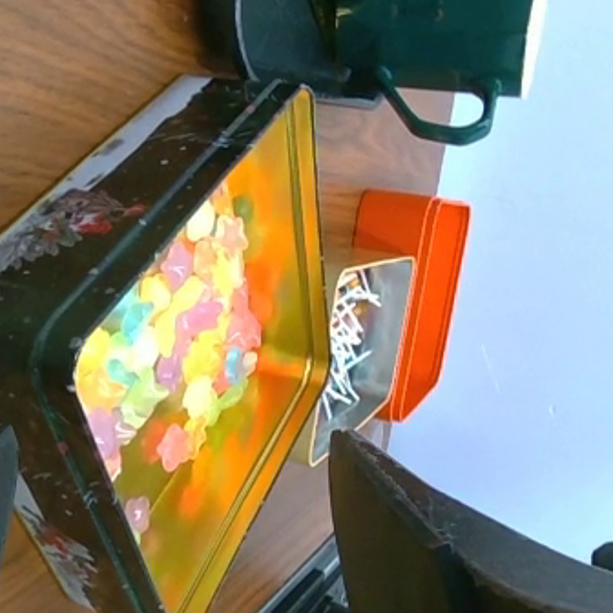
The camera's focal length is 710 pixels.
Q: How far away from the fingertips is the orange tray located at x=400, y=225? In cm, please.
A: 43.5
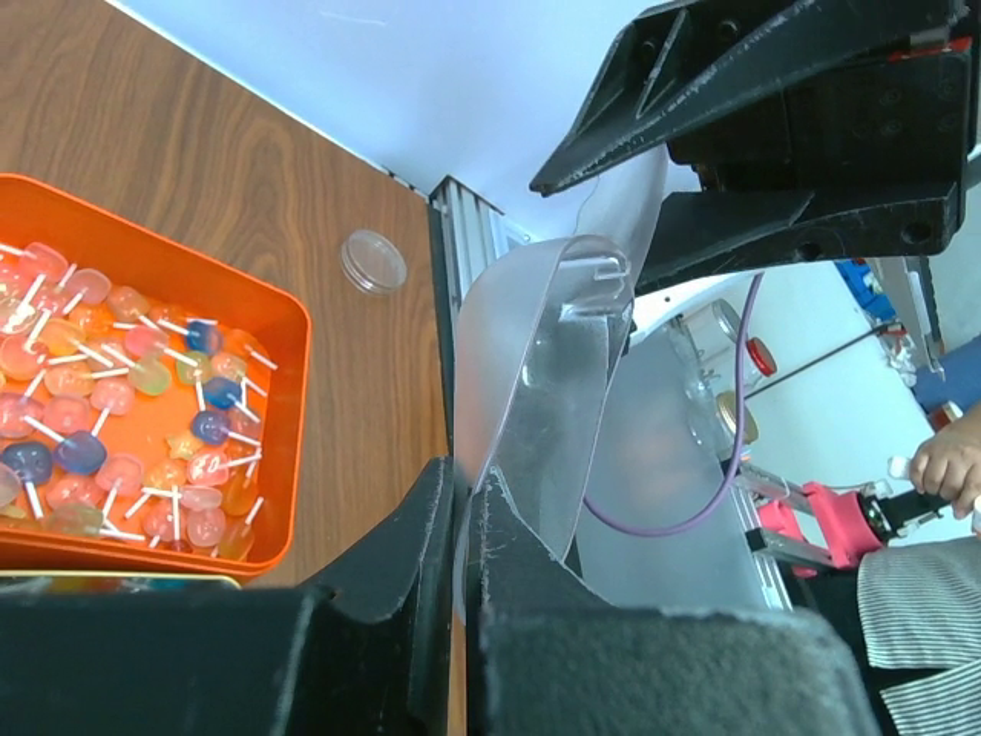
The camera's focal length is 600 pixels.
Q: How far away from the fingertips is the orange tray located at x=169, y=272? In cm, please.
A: 30.4
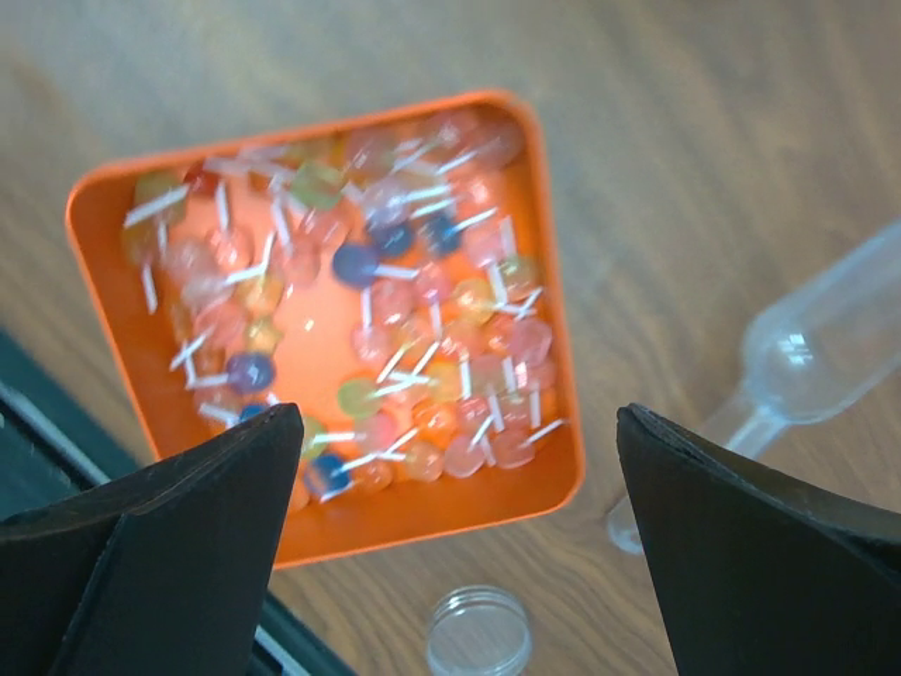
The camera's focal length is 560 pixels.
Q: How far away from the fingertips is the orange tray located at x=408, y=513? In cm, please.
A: 14.8
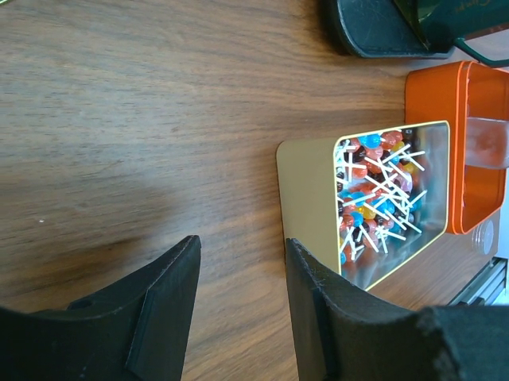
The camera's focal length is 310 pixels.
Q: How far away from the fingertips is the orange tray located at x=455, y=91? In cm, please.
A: 28.4
